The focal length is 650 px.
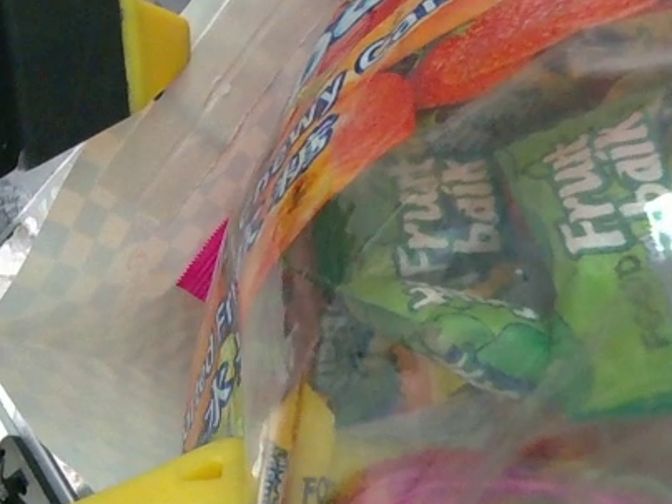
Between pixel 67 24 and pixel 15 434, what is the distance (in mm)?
449

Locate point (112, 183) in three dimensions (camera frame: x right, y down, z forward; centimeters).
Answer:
(-7.9, -2.4, 22.3)

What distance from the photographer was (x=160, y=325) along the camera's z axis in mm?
255

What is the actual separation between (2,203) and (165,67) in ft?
1.69

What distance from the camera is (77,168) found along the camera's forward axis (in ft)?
0.69

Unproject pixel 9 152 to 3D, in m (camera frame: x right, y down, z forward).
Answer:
(-0.094, -0.029, 0.178)

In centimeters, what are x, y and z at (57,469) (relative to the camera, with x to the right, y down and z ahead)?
(-21.7, 17.0, 49.5)

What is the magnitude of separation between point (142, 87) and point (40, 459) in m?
0.42

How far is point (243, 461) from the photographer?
80mm

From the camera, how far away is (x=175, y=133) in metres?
0.23

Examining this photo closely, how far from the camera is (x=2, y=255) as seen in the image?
22.92 inches

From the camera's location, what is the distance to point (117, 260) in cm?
23.6

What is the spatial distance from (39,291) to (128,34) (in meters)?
0.10

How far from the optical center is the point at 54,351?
22.8 cm

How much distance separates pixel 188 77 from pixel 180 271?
0.258 ft

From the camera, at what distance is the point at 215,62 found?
225 mm

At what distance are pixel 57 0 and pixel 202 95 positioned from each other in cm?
6.9

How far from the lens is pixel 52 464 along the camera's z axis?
0.50m
